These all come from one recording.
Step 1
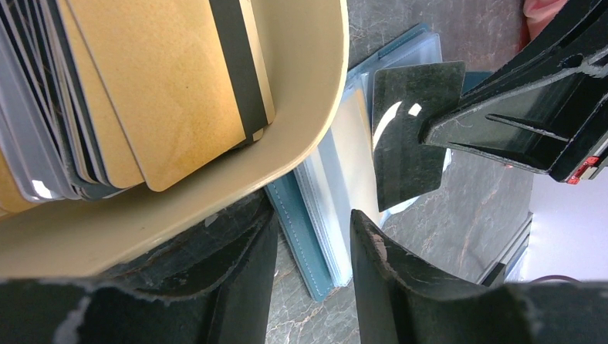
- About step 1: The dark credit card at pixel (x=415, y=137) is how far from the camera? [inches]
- 7.7 inches
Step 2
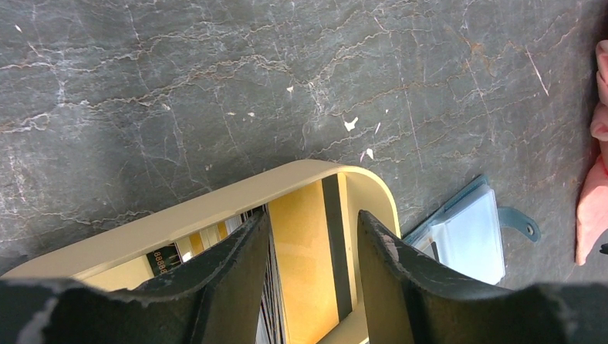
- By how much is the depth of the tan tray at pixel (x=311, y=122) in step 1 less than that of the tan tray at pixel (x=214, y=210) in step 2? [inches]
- 1.2 inches
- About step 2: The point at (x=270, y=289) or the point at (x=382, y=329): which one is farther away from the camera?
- The point at (x=270, y=289)
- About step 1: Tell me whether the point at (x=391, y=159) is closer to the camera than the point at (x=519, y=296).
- No
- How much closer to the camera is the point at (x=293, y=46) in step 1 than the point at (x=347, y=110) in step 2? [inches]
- 3.6 inches
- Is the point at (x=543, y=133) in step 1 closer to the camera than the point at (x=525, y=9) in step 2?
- Yes
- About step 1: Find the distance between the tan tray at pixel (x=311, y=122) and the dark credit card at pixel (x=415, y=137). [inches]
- 4.4 inches
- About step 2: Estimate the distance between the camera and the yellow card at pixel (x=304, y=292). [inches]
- 6.5 inches
